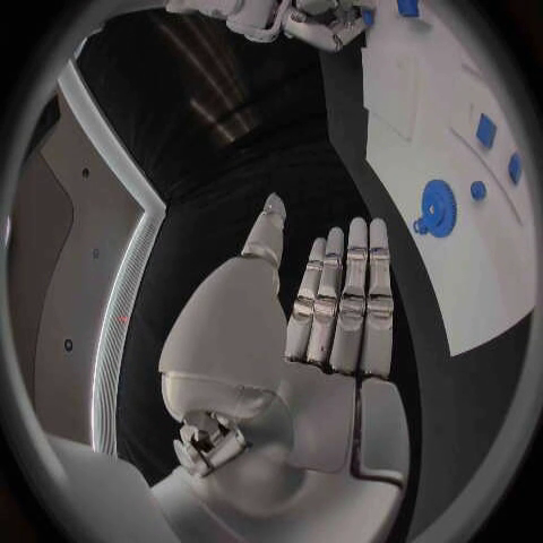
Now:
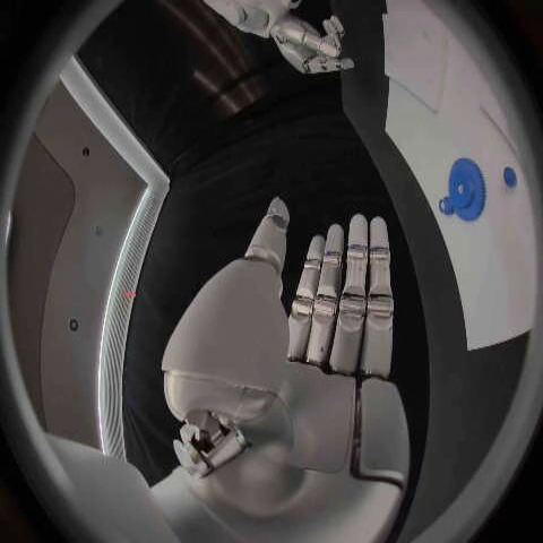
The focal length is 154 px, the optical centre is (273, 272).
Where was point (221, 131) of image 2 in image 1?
[216, 160]
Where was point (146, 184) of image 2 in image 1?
[143, 210]
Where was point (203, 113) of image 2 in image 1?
[199, 142]
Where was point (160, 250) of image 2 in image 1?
[156, 275]
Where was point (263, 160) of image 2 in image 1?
[256, 188]
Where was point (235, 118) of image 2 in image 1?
[230, 147]
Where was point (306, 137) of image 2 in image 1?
[296, 165]
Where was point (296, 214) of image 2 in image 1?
[288, 240]
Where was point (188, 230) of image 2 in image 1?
[184, 256]
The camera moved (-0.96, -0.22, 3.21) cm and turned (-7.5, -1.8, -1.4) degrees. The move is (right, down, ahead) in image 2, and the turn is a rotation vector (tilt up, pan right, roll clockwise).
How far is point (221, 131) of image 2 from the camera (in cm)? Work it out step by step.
Match in image 1: (216, 160)
Lens distortion: too large to triangulate
Depth ≈ 123.4 cm
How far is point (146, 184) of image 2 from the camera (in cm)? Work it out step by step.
Match in image 1: (143, 210)
Lens distortion: too large to triangulate
Depth ≈ 130.7 cm
